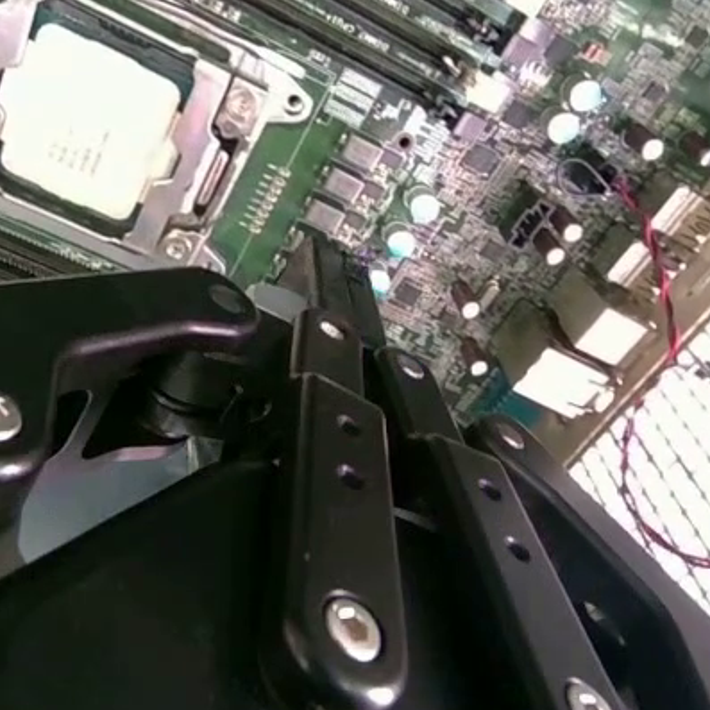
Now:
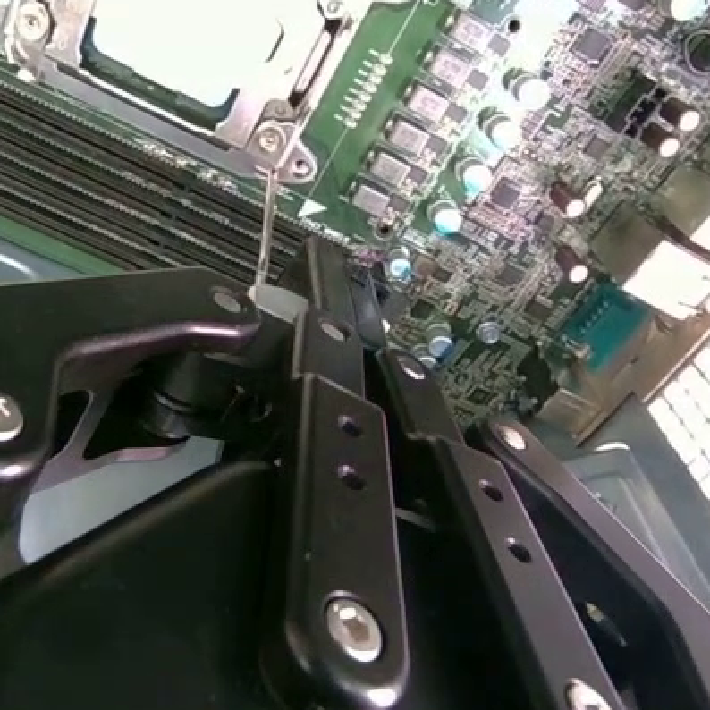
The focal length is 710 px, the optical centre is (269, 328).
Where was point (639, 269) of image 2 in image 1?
[528, 371]
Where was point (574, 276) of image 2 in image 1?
[476, 370]
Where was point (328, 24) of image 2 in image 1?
[224, 143]
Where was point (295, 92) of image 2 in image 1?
[198, 204]
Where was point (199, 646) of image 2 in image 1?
on the gripper
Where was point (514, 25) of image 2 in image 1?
[404, 142]
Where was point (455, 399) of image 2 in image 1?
hidden
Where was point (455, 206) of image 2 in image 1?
hidden
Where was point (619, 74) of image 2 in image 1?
[508, 185]
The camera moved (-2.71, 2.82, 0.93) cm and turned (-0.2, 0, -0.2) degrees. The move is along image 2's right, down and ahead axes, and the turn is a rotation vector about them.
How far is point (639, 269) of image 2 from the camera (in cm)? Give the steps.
In image 1: (528, 371)
Lens distortion: small
Corrected for the turn = (528, 371) rotated by (0.2, 0, 0.2) degrees = (528, 369)
Parallax in x = 528 − 639 = -111 px
Pixels from centre = 528 − 269 = 259 px
Depth = (focal length × move right − pixels from centre × move ahead) / parallax = (710 × (-2.71) − 259 × 0.93) / (-111) = (-1924.1 − 240.87) / (-111) = -2164.97 / (-111) = 19.5 cm
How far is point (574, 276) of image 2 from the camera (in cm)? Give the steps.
In image 1: (476, 370)
Lens distortion: small
Corrected for the turn = (476, 370) rotated by (0.2, 0, 0.2) degrees = (476, 368)
Parallax in x = 476 − 574 = -98 px
Pixels from centre = 476 − 269 = 207 px
Depth = (focal length × move right − pixels from centre × move ahead) / parallax = (710 × (-2.71) − 207 × 0.93) / (-98) = (-1924.1 − 192.51) / (-98) = -2116.61 / (-98) = 21.6 cm
